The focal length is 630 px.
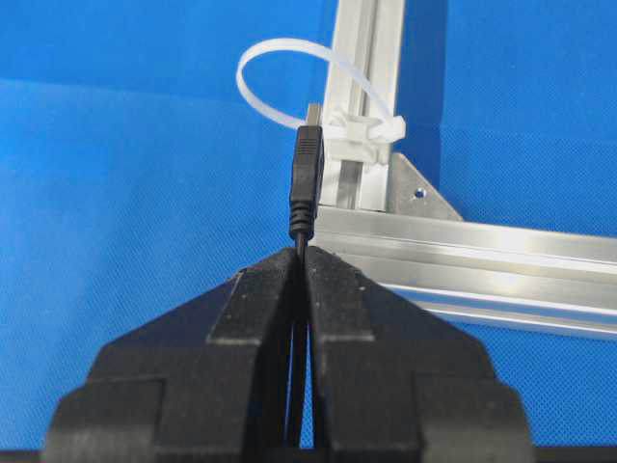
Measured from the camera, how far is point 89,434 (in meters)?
0.07

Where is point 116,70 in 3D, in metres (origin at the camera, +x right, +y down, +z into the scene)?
(-0.089, -0.080, 0.296)

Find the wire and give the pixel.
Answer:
(307, 182)

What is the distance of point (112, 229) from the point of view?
10.13 inches

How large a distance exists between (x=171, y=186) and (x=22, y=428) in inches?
4.28

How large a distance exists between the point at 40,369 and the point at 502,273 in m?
0.17

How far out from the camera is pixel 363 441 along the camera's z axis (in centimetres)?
6.6

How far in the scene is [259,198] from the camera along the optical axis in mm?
262

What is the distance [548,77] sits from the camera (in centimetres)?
28.6

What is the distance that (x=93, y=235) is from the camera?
25.6 cm

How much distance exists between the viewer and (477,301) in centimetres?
21.2

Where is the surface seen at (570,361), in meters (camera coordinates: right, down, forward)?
(0.096, 0.044, 0.227)

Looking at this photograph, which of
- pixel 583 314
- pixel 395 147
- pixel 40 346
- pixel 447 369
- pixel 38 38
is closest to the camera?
pixel 447 369

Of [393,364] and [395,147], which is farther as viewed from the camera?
[395,147]

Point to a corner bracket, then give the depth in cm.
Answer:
(415, 195), 23.4 cm

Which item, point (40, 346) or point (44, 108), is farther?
point (44, 108)

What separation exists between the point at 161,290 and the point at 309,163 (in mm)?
105

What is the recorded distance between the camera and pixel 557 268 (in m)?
0.22
